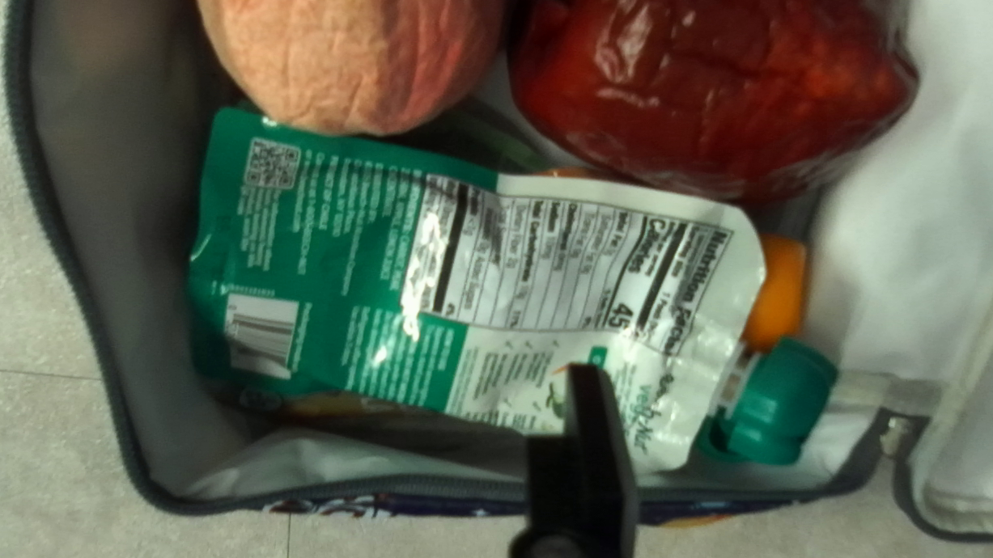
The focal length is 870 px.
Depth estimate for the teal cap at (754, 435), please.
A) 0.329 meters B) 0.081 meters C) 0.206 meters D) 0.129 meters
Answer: C) 0.206 meters
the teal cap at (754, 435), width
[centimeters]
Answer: 1.8 centimeters
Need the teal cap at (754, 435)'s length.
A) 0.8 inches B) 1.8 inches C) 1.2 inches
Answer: C) 1.2 inches
